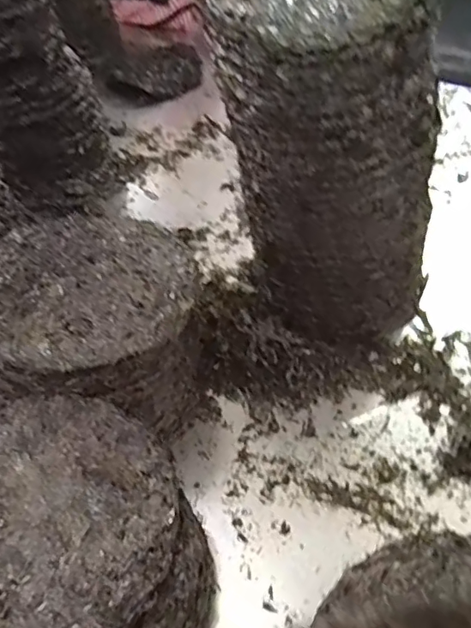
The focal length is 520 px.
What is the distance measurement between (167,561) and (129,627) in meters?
0.047

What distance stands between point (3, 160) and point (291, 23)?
529mm

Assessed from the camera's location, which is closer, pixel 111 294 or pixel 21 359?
pixel 21 359

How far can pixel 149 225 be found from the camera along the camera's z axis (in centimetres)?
52.9

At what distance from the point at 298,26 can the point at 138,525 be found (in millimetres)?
396

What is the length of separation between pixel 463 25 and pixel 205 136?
84.2 centimetres

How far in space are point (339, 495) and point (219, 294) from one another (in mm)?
291

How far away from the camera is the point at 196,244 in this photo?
2.414ft

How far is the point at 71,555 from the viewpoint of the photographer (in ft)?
1.163

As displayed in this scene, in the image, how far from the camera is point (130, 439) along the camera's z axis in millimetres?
400

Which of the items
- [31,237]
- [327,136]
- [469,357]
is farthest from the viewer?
[469,357]

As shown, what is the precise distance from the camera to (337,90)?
0.434 m

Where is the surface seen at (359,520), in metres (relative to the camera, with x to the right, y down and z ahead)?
(0.116, 0.194, 0.465)

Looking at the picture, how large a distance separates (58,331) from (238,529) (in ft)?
0.782

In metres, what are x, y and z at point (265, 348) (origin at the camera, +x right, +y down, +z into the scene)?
(0.034, 0.040, 0.582)

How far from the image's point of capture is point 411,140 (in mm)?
476

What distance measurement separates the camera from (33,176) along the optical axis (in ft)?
2.720

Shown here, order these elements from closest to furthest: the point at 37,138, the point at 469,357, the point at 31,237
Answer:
1. the point at 31,237
2. the point at 469,357
3. the point at 37,138

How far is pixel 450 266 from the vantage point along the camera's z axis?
2.251 feet

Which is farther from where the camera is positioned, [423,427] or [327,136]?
[423,427]

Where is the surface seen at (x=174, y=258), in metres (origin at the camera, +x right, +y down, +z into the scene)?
(-0.056, -0.050, 0.496)

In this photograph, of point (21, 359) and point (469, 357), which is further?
point (469, 357)

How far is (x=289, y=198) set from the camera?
507mm
